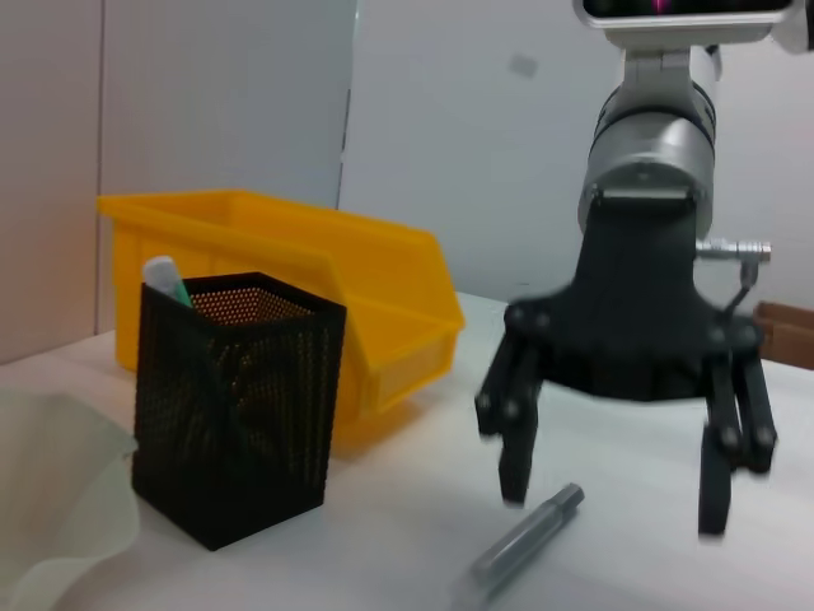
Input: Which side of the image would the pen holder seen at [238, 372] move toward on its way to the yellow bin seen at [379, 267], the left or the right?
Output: right
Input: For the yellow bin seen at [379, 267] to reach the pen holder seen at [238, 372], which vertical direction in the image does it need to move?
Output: down
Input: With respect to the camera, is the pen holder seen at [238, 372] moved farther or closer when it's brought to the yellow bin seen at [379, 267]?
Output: farther
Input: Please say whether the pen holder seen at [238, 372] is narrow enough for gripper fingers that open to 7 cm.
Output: no
